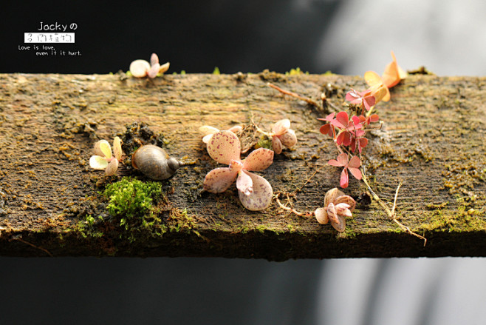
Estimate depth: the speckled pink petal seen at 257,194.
152 mm
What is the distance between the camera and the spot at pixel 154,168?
152 mm
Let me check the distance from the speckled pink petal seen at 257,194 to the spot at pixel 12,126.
91 mm
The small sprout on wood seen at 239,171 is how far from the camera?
152 mm
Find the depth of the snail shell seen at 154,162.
152 mm
